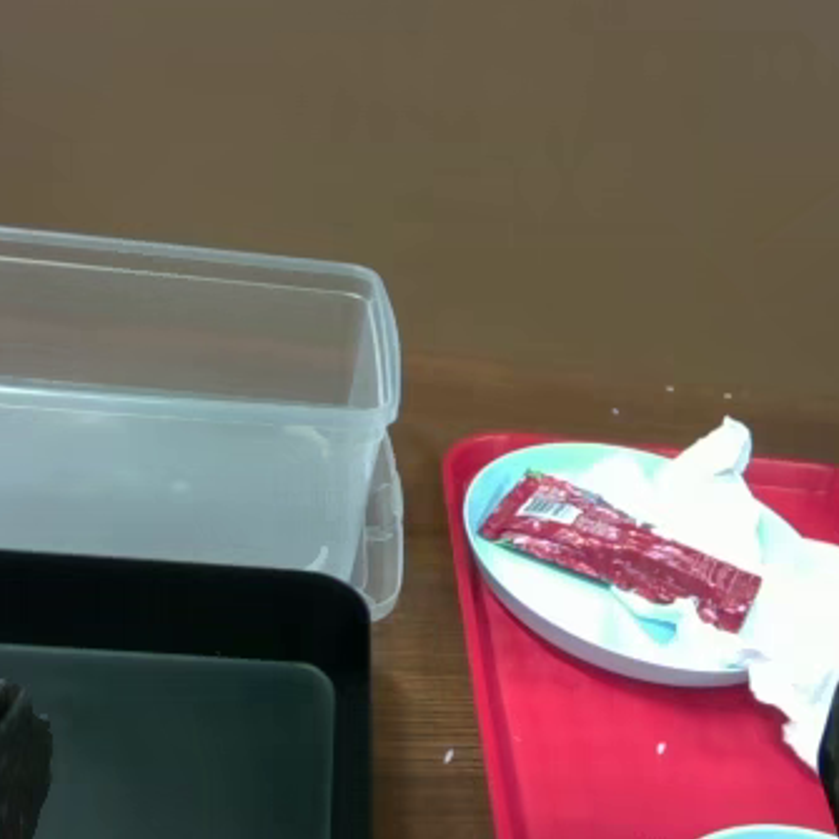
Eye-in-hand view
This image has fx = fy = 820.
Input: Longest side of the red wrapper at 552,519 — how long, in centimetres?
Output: It's 13.3cm long.
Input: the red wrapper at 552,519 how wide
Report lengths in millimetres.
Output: It's about 35mm across.
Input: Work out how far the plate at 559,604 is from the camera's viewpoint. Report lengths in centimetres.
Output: Depth: 38.3cm.
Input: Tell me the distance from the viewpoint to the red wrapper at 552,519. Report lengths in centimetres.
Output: About 41.3cm from the camera.
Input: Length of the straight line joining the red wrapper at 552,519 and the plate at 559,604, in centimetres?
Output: approx 4.8cm
